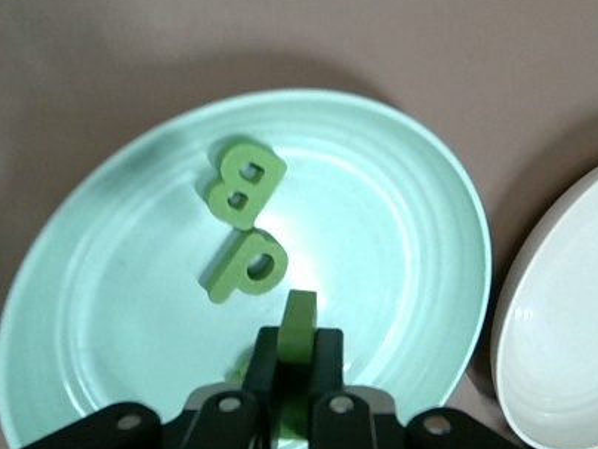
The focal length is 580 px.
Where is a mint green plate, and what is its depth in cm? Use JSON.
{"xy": [110, 322], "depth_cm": 21.4}
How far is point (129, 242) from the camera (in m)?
0.208
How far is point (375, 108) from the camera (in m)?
0.208
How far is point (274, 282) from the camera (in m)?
0.231
